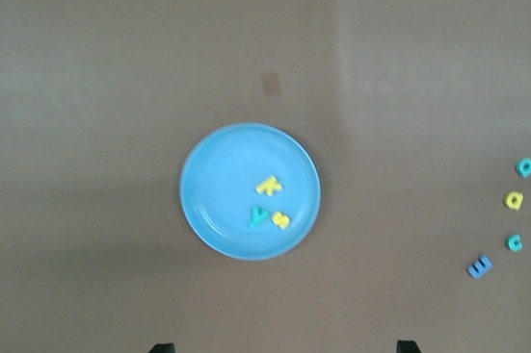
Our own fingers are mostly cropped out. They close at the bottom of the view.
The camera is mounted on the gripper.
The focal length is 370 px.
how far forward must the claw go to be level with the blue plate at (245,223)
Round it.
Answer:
0.40 meters
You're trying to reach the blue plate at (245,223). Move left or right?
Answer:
left
